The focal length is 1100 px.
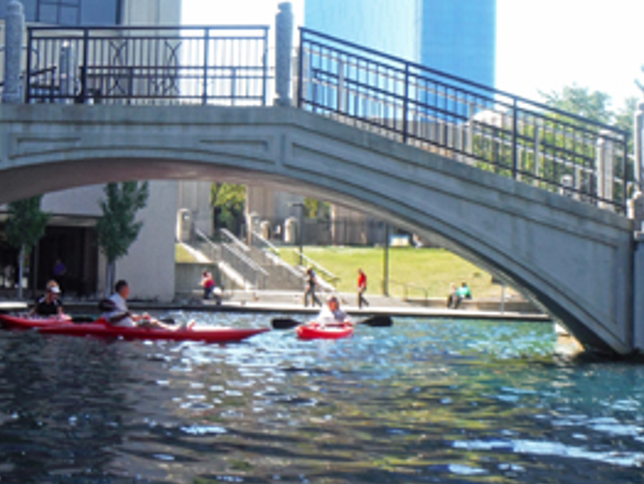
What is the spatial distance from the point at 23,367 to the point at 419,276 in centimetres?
3508

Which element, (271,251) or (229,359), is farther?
(271,251)

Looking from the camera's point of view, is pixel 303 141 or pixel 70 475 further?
pixel 303 141

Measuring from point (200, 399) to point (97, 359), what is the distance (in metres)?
4.22

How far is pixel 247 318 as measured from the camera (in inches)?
1128

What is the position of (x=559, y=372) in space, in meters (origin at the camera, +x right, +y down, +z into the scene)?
(2.88, 1.59, 14.16)

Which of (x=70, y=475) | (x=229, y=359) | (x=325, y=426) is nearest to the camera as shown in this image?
(x=70, y=475)

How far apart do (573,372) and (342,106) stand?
5.00 meters

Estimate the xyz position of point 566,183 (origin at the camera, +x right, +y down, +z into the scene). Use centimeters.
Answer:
(367, -92, 1732)

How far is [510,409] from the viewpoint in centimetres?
1011

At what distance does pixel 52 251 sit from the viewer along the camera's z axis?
37.9 metres

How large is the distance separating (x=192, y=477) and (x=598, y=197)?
11601 millimetres

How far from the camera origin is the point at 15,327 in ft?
62.1

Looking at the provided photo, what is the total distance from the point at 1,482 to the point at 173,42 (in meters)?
12.3

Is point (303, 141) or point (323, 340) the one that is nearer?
point (303, 141)

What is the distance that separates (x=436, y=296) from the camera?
137ft

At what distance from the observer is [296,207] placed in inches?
2383

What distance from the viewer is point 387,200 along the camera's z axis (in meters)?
15.4

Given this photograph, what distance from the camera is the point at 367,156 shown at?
15.5m

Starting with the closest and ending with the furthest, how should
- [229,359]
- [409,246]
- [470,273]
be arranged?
[229,359]
[470,273]
[409,246]

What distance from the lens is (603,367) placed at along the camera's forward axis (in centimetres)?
1474

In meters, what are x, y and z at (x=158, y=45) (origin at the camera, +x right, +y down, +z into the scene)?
(-2.63, -3.18, 17.41)

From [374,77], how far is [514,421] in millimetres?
7738
